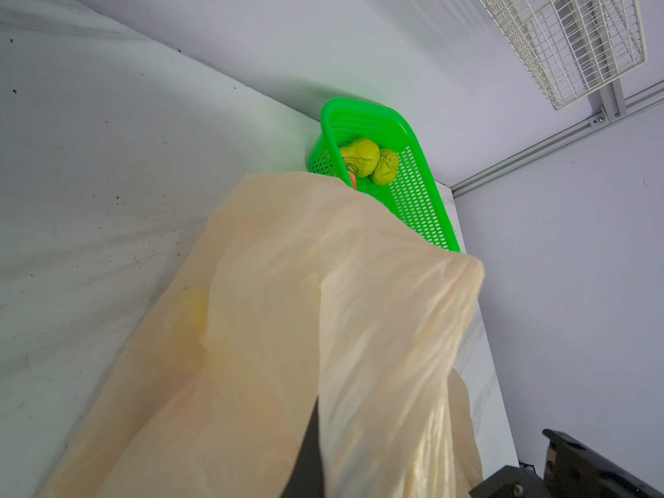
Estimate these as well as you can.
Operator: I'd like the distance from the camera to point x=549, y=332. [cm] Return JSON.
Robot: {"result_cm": 69.8}
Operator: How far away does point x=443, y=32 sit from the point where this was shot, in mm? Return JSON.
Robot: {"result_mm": 427}
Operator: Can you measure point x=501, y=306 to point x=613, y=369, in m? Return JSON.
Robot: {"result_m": 0.244}
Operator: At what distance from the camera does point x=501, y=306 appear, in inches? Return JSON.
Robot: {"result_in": 30.8}
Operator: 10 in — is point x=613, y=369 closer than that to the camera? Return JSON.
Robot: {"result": false}
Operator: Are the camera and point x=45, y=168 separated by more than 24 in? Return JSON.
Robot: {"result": false}
